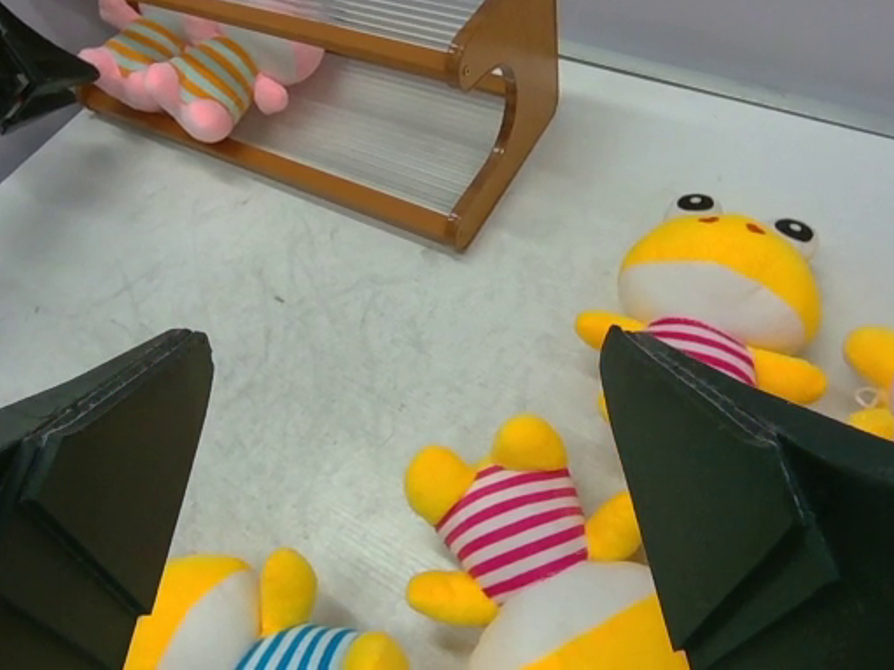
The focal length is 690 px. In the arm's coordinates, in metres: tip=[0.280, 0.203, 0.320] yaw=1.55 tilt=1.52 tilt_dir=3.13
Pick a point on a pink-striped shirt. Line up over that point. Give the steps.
Pink-striped shirt: pixel (511, 530)
Spot straight below the gripper: (509, 583)
Gap right in the picture ≈ 0.004 m
Gap up in the picture ≈ 0.024 m
Picture right, in the arm's axes = (cos(yaw), sin(yaw)) = (cos(1.55), sin(1.55)) = (0.021, 1.000)
Picture up, in the arm's axes = (-sin(yaw), cos(yaw)) = (-1.000, 0.021)
Move = gap right · picture right + gap up · picture up = 0.004 · (0.021, 1.000) + 0.024 · (-1.000, 0.021) = (-0.024, 0.005) m
New position = tip + move = (0.280, 0.203) + (-0.024, 0.005) = (0.256, 0.208) m
Length of the move = √((-0.024)² + 0.005²) = 0.025 m
Lined up before moving (within 0.02 m)? 0.025 ≥ 0.02, so no
